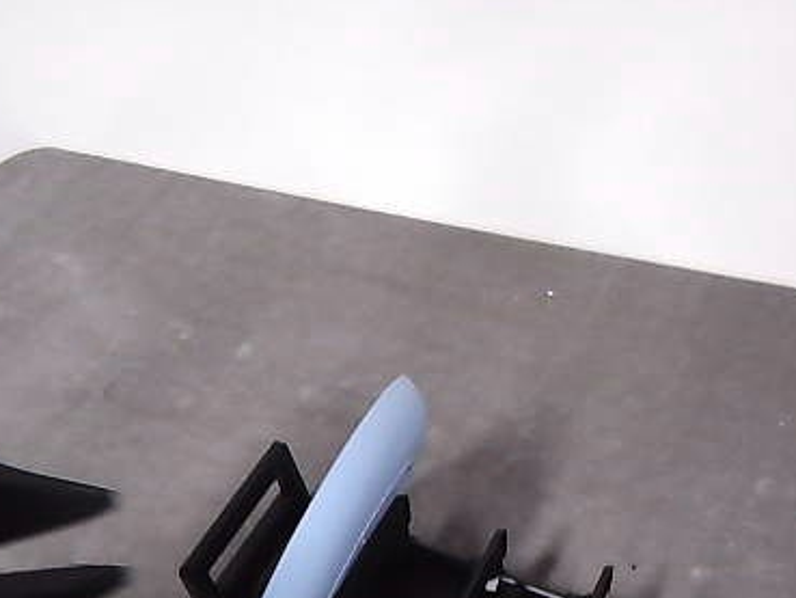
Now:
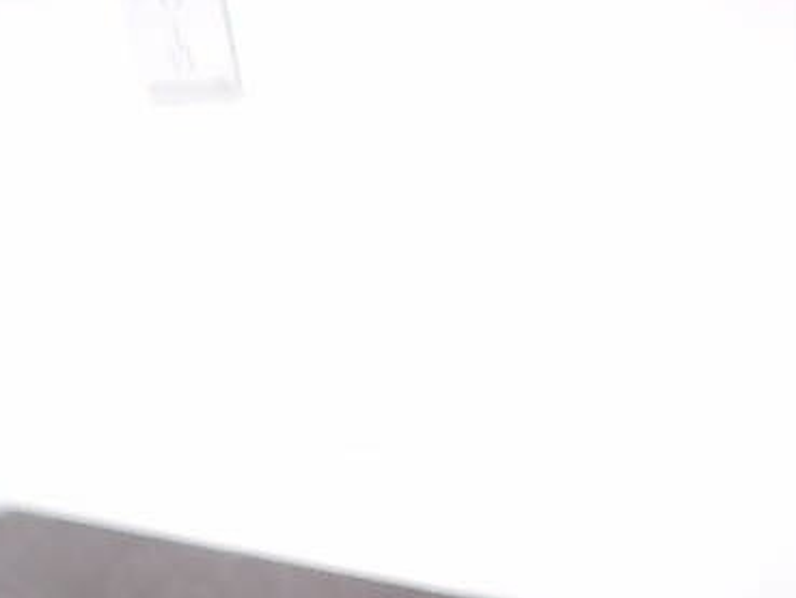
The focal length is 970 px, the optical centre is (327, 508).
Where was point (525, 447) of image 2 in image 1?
[620, 43]
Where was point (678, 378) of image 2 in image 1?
out of view
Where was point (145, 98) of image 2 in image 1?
out of view
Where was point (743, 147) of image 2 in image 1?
out of view
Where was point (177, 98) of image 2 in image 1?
out of view
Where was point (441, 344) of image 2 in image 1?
out of view
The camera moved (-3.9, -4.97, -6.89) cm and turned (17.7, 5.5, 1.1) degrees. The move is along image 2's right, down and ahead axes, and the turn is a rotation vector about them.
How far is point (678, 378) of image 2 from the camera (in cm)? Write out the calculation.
In image 1: out of view, so can't triangulate
Estimated depth ≈ 73.7 cm
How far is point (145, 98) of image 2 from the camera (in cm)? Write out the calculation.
In image 1: out of view, so can't triangulate
Estimated depth ≈ 76.9 cm
